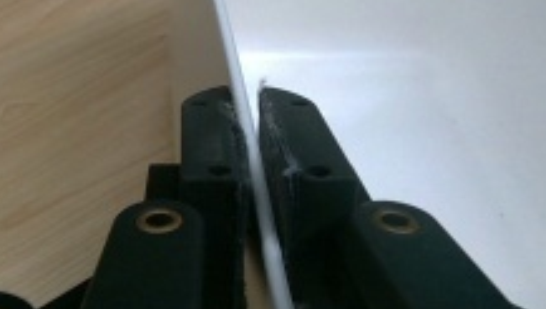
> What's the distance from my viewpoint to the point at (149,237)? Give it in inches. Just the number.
2.7
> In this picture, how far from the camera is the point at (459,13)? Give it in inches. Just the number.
11.8
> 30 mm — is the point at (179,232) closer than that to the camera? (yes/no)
no
